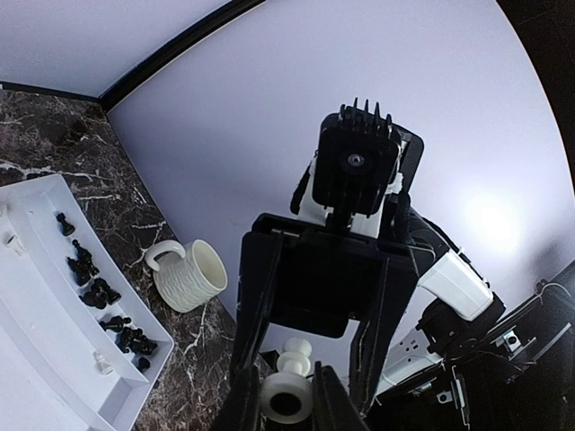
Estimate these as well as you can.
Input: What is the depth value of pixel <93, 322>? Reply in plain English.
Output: Roughly 0.272 m.
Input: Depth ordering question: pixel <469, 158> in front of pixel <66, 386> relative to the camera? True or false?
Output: false
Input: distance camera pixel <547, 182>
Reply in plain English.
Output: Roughly 0.590 m.
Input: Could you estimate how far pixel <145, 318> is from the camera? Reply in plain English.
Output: Estimated at 0.355 m.
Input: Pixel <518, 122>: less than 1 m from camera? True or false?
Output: true
